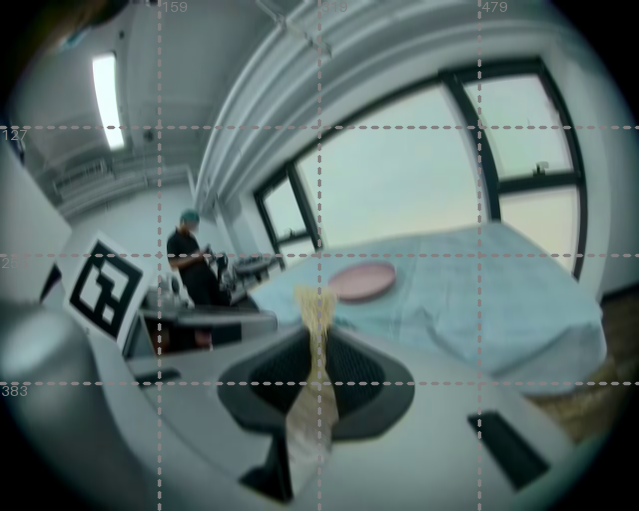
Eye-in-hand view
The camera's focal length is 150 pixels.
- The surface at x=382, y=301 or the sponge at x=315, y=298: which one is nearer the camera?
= sponge at x=315, y=298
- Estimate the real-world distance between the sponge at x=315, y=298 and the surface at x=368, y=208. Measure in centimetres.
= 137.5
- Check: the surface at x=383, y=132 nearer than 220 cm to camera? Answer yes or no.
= yes
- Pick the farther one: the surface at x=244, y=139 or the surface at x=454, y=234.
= surface at x=244, y=139
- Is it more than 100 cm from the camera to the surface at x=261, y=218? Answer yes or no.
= yes
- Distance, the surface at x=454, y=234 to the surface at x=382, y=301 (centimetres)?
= 61.8
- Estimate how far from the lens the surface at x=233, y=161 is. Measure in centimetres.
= 142.7
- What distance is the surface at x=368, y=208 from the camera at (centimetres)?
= 131.9
